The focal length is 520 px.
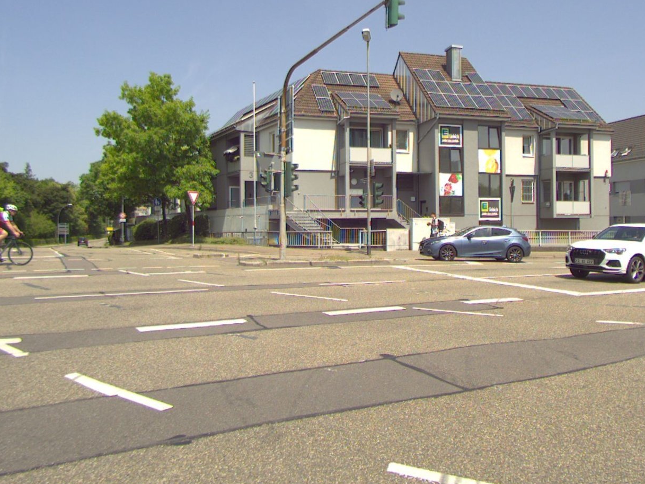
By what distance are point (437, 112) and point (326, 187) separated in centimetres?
813

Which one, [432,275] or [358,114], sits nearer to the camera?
[432,275]

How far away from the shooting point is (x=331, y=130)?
32800 mm

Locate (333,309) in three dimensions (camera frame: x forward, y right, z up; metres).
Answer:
(8.40, 0.18, -1.04)

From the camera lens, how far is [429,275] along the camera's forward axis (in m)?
13.8

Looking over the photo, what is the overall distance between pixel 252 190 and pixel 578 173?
77.1 feet

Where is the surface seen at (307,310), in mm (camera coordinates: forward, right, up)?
(8240, -246, -1025)

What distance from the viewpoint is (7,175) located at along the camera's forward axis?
76.8m

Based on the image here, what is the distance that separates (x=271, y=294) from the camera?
32.2ft

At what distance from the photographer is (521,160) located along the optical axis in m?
36.8

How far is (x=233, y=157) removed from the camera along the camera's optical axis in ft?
121

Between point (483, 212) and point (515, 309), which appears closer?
point (515, 309)

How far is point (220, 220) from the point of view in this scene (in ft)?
128

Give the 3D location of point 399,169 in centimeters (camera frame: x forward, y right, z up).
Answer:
(3421, 504, 458)

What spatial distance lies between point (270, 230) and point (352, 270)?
17135 millimetres

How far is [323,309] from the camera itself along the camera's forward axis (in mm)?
8381

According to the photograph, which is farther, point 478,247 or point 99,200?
point 99,200

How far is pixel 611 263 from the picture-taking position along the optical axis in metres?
14.2

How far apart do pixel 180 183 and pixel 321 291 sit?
2462 centimetres

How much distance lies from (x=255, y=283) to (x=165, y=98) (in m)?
24.3

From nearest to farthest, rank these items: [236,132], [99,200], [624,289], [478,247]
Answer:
1. [624,289]
2. [478,247]
3. [236,132]
4. [99,200]

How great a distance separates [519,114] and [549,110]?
211 centimetres

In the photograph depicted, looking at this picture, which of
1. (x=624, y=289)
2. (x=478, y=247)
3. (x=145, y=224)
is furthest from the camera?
(x=145, y=224)
